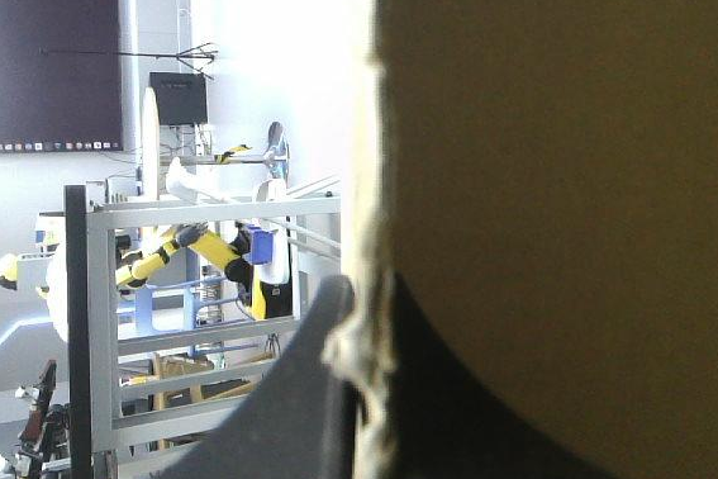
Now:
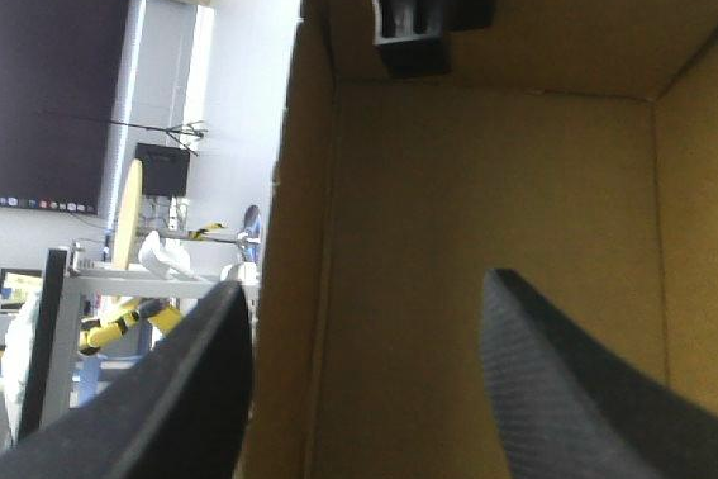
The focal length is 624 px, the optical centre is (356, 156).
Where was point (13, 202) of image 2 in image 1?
[39, 146]
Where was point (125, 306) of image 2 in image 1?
[165, 235]
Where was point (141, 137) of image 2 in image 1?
[152, 66]
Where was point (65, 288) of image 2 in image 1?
[89, 224]
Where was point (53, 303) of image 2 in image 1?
[80, 240]
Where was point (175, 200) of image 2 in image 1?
[198, 127]
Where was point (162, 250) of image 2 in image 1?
[189, 176]
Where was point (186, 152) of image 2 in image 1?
[201, 77]
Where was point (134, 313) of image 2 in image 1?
[174, 242]
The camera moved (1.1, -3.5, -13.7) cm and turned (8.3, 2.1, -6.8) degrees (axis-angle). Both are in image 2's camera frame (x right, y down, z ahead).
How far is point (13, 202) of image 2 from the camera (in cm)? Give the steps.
In image 1: (39, 146)
Lens distortion: small
Without the rotation = (39, 146) rotated by (-8.3, -2.1, 6.8) degrees = (6, 197)
Parallax in x = 6 - 13 = -7 px, too small to triangulate
Depth ≈ 485.0 cm
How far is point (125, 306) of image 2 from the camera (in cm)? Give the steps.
In image 1: (165, 235)
Lens distortion: small
Without the rotation = (165, 235) rotated by (-8.3, -2.1, 6.8) degrees = (120, 305)
Parallax in x = 120 - 125 = -5 px, too small to triangulate
Depth ≈ 361.0 cm
